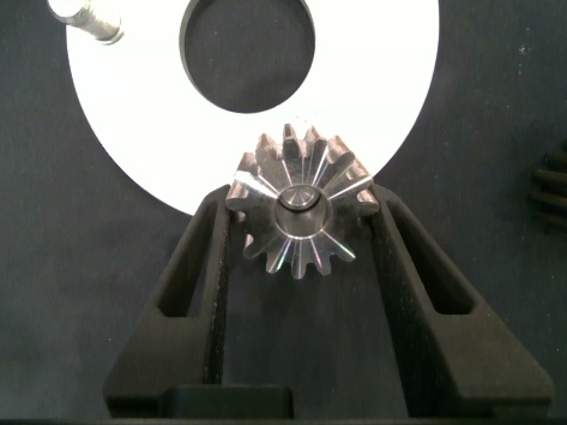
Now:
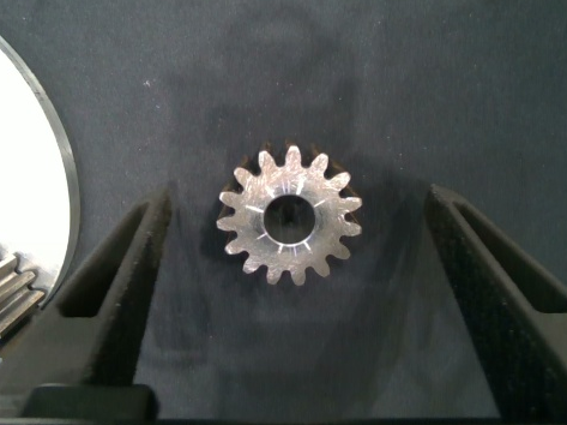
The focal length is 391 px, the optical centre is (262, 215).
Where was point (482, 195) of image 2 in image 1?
out of view
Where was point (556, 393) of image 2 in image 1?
on the gripper
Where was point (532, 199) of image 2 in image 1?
out of view
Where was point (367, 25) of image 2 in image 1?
out of view
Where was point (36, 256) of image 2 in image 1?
[359, 160]
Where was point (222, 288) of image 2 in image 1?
[490, 246]
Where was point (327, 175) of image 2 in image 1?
out of view
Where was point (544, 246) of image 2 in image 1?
out of view
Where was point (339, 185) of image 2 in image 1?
out of view
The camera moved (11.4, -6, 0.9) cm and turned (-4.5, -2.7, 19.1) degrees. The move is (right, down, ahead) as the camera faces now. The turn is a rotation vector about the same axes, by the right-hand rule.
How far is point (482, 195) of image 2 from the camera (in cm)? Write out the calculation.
Match in image 1: out of view, so can't triangulate
Depth ≈ 13.2 cm
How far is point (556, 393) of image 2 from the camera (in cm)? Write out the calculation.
Match in image 1: it moves with the camera, so can't triangulate
Depth ≈ 6.9 cm
